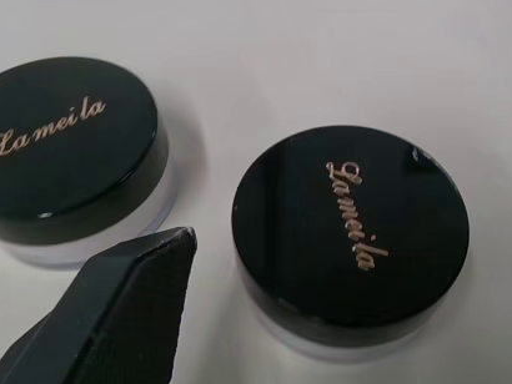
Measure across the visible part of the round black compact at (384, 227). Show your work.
Physical size ≈ 4.9 cm
Opposite edges: (241, 271), (463, 203)
Size in the image = sqrt((463 - 241)^2 + (271 - 203)^2) = 232 px
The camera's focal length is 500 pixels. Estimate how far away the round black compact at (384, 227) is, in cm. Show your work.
Distance = focal length * physical size / size in the image = 500 * 4.9 / 232 = 10.6 cm
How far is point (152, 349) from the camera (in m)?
0.076
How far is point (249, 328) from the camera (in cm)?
11.6
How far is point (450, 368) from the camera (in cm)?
11.0
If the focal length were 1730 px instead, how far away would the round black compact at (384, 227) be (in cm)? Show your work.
Distance = focal length * physical size / size in the image = 1730 * 4.9 / 232 = 36.5 cm
